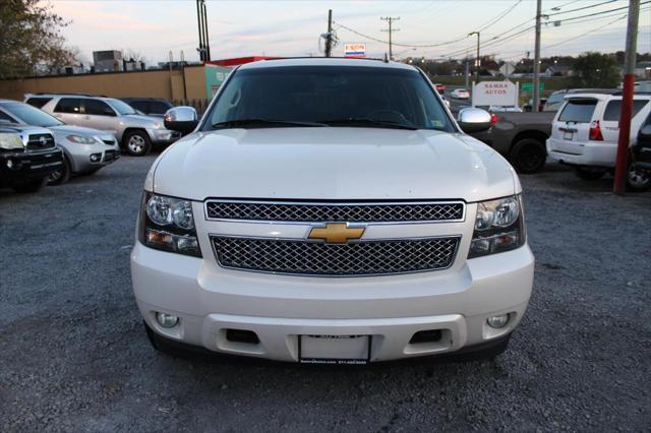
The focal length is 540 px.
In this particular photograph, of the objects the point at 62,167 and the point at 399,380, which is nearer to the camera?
the point at 399,380

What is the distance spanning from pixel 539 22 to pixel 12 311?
105ft

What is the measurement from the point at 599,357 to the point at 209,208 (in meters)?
2.56

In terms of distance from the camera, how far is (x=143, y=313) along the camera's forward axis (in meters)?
2.68

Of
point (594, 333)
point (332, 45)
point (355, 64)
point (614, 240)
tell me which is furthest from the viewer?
point (332, 45)

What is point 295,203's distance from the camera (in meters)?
2.41

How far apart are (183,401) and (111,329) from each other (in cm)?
113

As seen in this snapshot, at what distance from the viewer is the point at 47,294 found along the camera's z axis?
438 cm

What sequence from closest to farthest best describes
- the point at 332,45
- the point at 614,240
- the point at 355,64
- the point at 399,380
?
the point at 399,380 < the point at 355,64 < the point at 614,240 < the point at 332,45

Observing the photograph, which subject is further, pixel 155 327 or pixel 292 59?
pixel 292 59

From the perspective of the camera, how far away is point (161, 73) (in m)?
33.1

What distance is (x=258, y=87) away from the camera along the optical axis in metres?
4.05

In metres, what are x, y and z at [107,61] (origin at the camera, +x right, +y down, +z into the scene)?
(-16.80, -11.94, 41.66)

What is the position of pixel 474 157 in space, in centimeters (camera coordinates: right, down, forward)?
(80, -32, 289)

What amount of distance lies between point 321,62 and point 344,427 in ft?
9.49

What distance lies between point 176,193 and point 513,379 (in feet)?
6.94

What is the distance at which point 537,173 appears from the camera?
1208cm

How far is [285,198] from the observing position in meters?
2.42

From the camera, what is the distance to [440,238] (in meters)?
2.48

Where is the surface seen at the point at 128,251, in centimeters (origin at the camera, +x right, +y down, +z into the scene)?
(-202, 36, 555)

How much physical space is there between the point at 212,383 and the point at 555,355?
2099 mm

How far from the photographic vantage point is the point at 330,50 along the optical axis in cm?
4612

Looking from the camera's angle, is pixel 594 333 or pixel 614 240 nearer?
pixel 594 333
